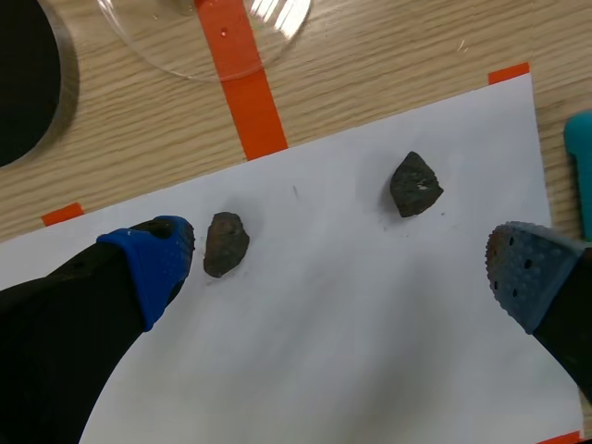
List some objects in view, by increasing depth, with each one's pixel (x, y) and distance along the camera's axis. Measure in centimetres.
- black round object: [30, 62], 14.8 cm
- orange tape: [226, 27], 15.4 cm
- clear glass dish: [199, 40], 15.5 cm
- dark rock: [414, 187], 15.6 cm
- dark rock: [228, 240], 15.8 cm
- orange tape: [509, 73], 16.4 cm
- orange tape: [74, 210], 16.9 cm
- white paper sheet: [344, 319], 18.7 cm

